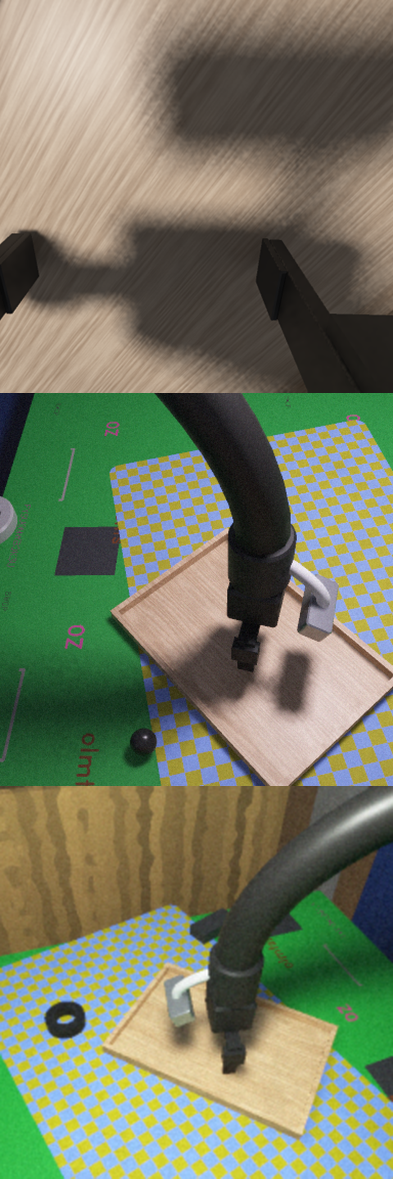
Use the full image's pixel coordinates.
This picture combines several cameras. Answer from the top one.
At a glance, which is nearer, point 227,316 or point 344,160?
point 344,160

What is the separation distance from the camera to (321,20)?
8.4 centimetres

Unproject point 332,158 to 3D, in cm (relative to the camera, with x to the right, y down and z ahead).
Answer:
(4.6, -1.3, 10.1)

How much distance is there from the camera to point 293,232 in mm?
111

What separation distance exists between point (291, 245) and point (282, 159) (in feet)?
0.117

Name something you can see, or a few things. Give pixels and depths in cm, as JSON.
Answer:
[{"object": "tray", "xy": [173, 178], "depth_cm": 9.9}]

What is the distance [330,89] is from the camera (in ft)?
0.302

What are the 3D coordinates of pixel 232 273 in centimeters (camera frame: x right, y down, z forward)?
(1.5, 3.1, 11.7)

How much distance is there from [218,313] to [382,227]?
0.242 ft

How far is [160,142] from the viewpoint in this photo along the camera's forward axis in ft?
0.306

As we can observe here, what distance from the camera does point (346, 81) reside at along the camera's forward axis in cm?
9.2

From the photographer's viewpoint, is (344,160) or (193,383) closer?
(344,160)

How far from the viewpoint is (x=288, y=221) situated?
10.9cm

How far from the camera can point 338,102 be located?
0.094 meters

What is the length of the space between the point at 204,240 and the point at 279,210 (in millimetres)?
30

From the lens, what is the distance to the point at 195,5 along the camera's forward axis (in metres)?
0.080

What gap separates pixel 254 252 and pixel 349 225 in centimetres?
3.7
